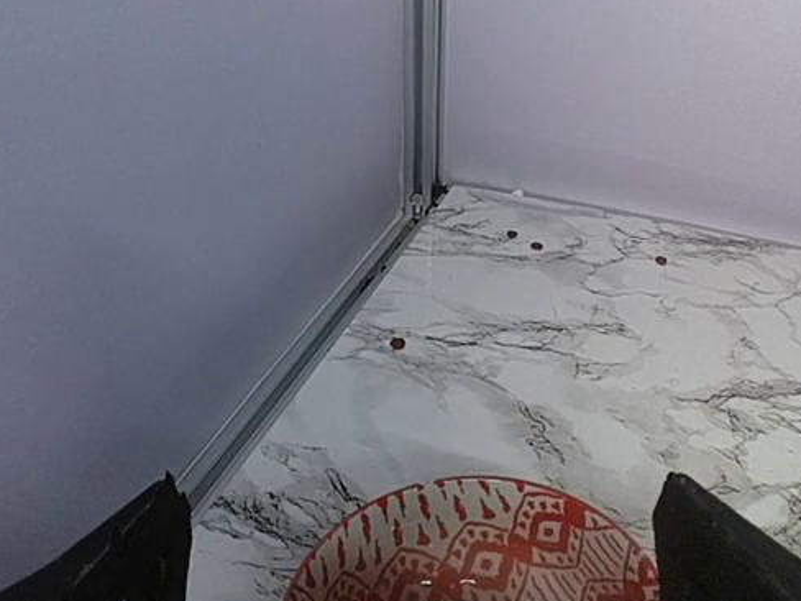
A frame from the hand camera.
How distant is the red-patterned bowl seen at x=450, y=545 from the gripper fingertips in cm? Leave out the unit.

11

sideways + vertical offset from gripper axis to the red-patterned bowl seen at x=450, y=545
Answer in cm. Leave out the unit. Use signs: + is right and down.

[1, 9]

